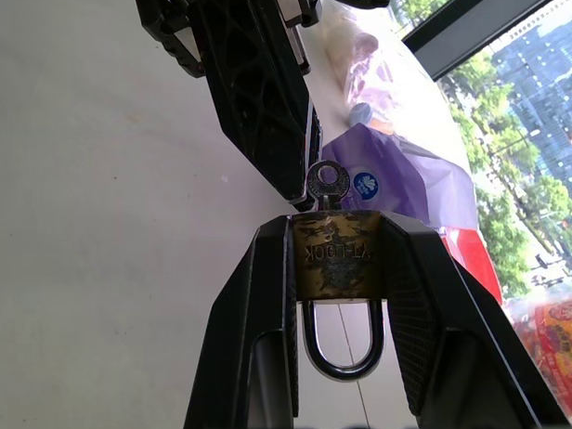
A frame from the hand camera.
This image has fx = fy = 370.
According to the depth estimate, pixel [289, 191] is 113 millimeters from the camera.
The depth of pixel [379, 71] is 508 millimeters.
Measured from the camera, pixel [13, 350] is 139 millimeters away.
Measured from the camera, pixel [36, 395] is 139 millimeters away.
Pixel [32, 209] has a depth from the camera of 166 millimeters.
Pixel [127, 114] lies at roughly 225 millimeters from the camera.
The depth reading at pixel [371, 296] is 89 millimeters.
